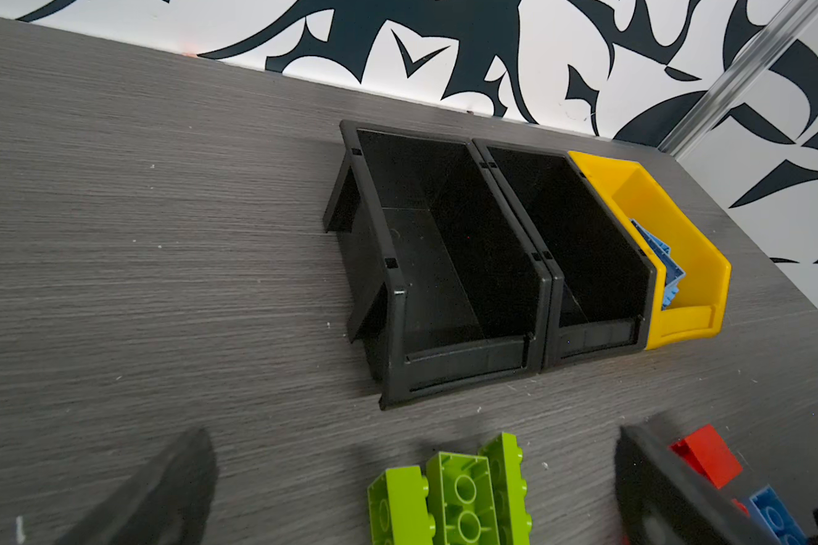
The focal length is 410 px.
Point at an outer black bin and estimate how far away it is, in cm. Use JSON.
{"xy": [450, 278], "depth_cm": 35.5}
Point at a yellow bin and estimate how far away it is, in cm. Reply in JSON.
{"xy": [635, 196], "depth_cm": 46.2}
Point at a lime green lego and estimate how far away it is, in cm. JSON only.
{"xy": [503, 453], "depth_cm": 23.7}
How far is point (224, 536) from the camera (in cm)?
19.1
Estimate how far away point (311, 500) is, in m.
0.214
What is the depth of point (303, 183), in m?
0.368
